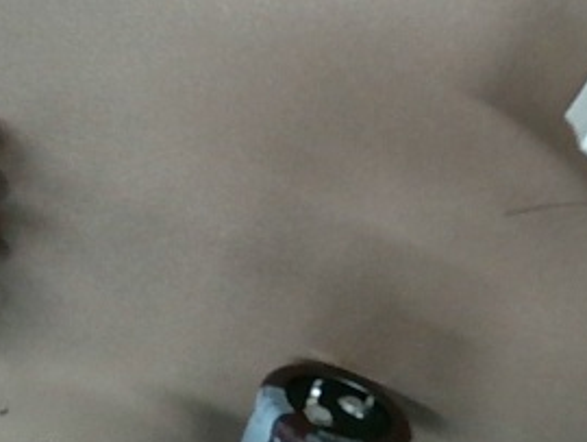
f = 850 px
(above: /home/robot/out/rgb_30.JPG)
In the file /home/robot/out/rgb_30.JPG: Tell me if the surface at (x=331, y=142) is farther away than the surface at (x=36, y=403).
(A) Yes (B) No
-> (B) No
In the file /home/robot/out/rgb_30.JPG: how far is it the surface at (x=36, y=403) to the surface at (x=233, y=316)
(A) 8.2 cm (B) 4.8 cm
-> (B) 4.8 cm
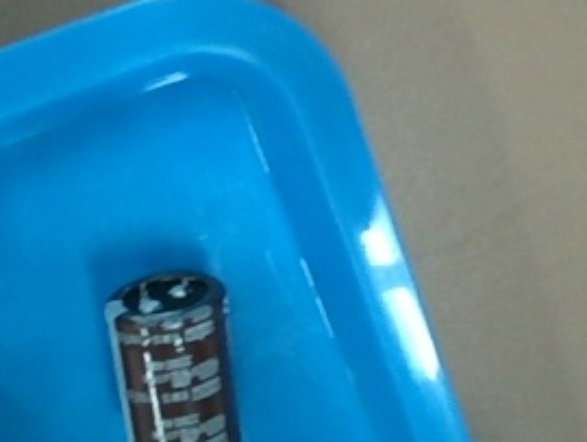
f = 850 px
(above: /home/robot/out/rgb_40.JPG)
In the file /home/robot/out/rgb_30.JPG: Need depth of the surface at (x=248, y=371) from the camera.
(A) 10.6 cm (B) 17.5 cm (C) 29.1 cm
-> (B) 17.5 cm
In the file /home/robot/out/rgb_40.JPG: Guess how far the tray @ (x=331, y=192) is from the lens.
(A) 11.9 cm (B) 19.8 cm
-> (B) 19.8 cm
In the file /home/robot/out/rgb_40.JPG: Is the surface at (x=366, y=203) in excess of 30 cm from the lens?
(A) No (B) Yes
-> (A) No
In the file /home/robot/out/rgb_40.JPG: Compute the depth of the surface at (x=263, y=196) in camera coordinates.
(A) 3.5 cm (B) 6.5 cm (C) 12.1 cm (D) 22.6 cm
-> (D) 22.6 cm
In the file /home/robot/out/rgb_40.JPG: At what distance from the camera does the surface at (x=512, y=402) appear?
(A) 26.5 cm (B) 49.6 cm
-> (A) 26.5 cm
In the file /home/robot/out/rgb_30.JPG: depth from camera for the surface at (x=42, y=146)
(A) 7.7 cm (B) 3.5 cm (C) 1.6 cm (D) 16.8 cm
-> (D) 16.8 cm
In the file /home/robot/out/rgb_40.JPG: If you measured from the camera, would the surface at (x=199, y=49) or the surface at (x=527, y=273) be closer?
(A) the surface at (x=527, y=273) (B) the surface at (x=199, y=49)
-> (B) the surface at (x=199, y=49)
